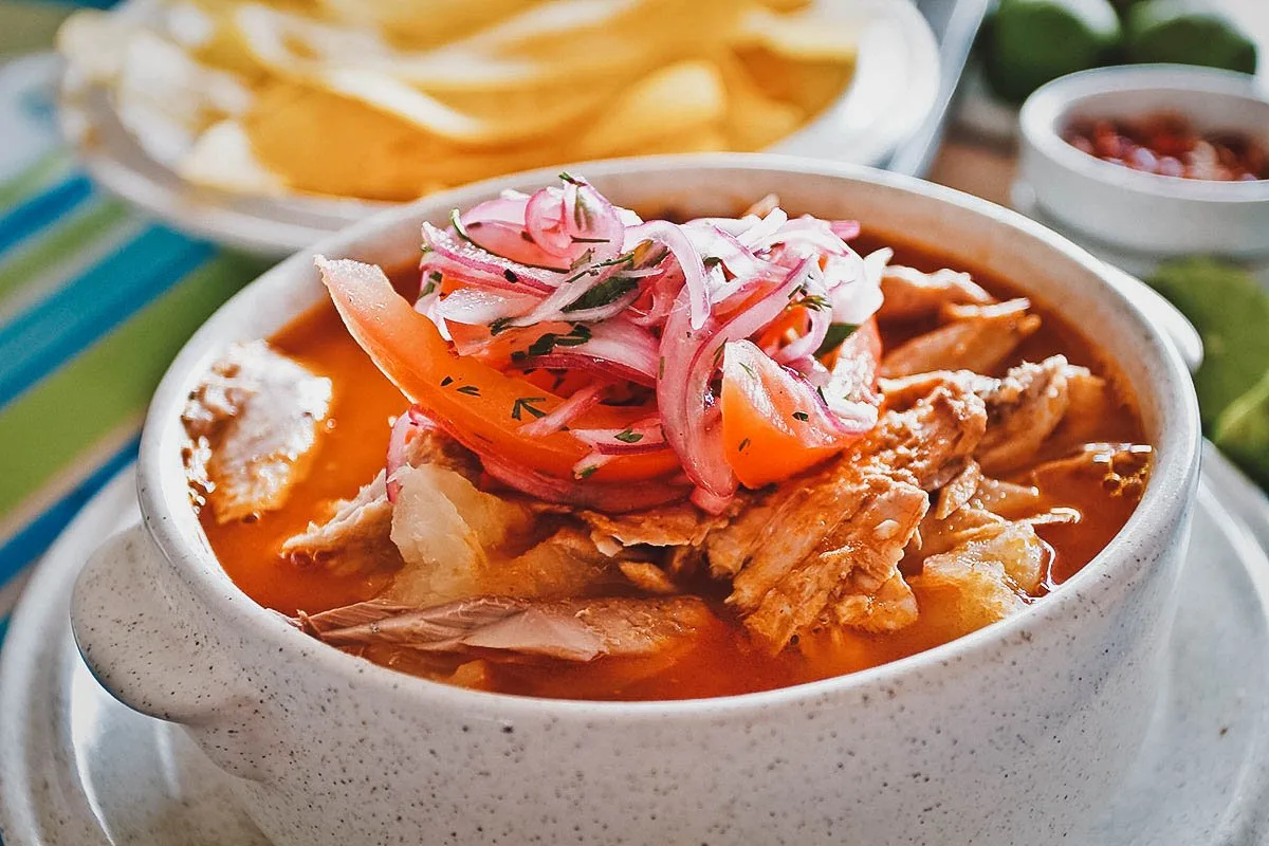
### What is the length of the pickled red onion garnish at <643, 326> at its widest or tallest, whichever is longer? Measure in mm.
around 69 millimeters

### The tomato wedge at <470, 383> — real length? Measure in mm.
around 62 millimeters

